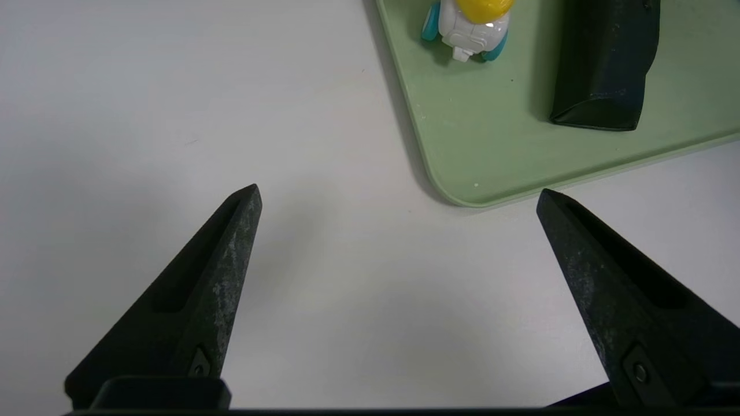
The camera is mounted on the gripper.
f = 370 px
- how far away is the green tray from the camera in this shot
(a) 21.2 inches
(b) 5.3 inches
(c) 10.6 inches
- c
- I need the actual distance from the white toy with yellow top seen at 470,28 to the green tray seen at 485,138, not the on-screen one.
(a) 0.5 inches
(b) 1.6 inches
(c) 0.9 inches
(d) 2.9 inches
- d
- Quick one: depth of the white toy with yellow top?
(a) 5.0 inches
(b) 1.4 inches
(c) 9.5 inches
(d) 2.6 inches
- c
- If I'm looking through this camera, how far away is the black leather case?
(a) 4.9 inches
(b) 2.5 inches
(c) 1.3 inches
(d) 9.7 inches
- d
